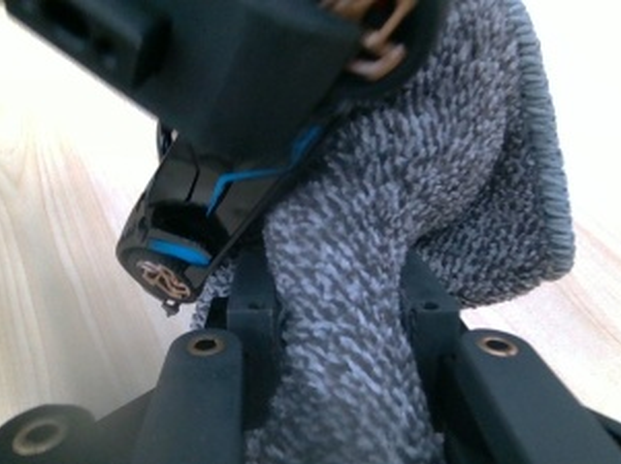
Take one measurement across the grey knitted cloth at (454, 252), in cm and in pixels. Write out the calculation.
Real span ≈ 6.2 cm
Opposite edges: (264, 236), (570, 262)
Span in pixels = √((570 − 264)² + (262 − 236)²) = 307 px
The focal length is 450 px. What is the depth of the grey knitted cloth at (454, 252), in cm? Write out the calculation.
Depth = focal length × real span / span in pixels = 450 × 6.2 / 307 = 9.1 cm
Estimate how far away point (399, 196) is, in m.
0.081
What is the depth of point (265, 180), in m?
0.081
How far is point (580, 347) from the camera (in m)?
0.168
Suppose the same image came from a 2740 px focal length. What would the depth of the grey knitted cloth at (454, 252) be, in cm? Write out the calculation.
Depth = focal length × real span / span in pixels = 2740 × 6.2 / 307 = 55.3 cm
